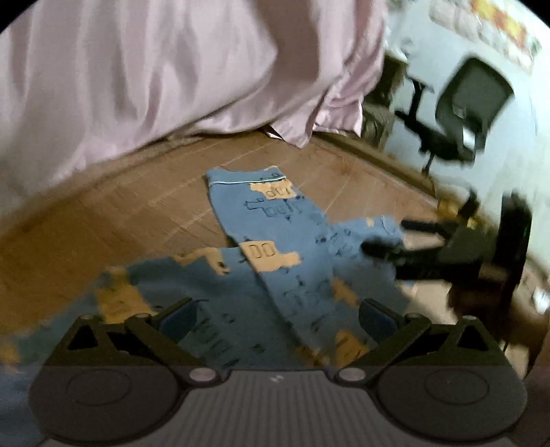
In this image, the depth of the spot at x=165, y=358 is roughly 6.3 cm.
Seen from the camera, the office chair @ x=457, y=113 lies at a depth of 94.4 cm.
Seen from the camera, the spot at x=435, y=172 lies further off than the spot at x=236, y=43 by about 139.6 cm.
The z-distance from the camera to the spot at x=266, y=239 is 29.4 cm.
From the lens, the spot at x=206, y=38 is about 31.2 cm away.
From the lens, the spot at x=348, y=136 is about 63.6 cm away.
